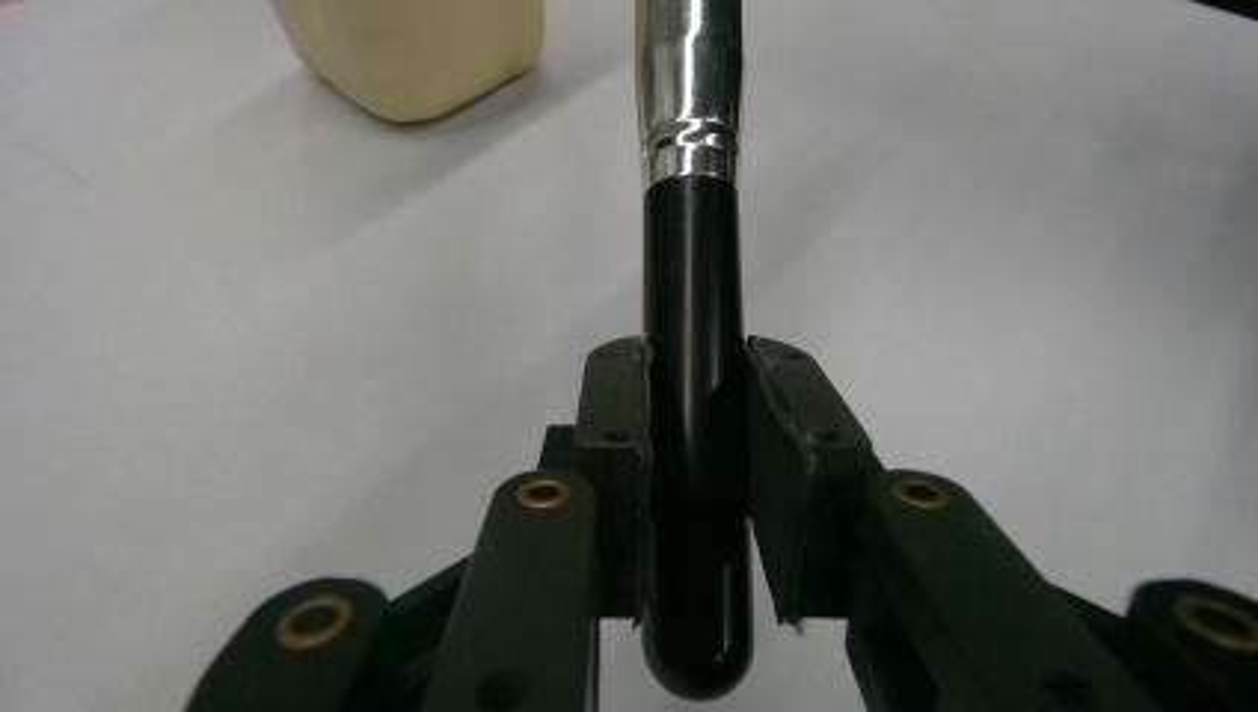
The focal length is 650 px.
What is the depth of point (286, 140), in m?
0.243
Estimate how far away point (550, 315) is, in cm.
19.8
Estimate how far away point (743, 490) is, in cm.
8.8
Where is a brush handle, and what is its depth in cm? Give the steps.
Location: (692, 446)
Endpoints: (651, 350), (743, 349)
Apparent size = √((743 − 651)² + (350 − 349)²) = 92 px
Actual size ≈ 1.3 cm
Distance = focal length × actual size / apparent size = 650 × 1.3 / 92 = 9.2 cm
